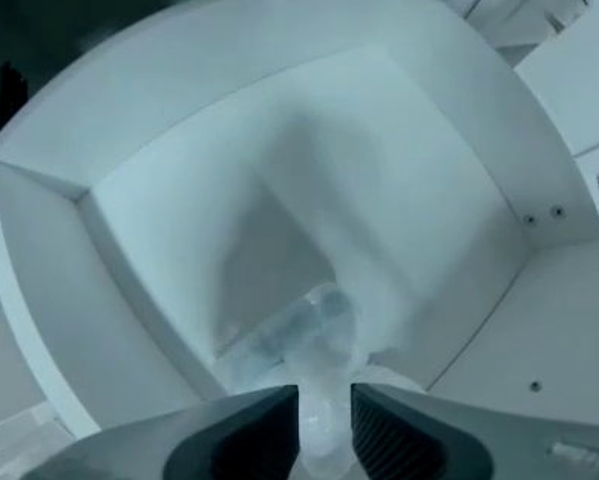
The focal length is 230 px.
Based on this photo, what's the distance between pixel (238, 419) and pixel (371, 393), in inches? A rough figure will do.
2 inches
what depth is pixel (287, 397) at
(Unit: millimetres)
80 millimetres
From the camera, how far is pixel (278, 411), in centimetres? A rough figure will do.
7 centimetres
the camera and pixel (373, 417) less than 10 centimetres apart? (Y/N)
Y
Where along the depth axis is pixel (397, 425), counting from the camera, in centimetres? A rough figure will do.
5 centimetres
